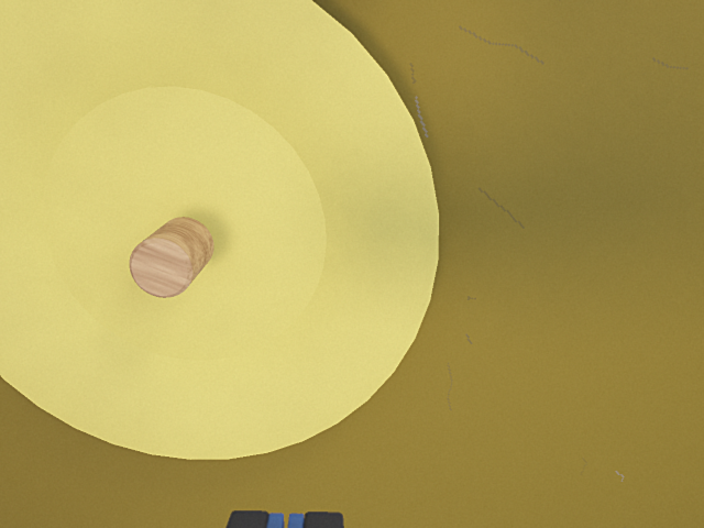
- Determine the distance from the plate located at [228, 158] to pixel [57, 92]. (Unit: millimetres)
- About 62 millimeters.
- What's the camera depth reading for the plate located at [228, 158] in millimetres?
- About 200 millimeters.
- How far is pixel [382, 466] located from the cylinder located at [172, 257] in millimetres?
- About 140 millimeters.
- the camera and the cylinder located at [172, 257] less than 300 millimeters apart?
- Yep.
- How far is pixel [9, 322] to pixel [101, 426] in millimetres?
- About 56 millimeters.
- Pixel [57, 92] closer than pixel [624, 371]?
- Yep.
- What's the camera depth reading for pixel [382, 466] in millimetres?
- About 252 millimeters.
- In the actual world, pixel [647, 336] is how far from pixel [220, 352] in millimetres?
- About 177 millimeters.
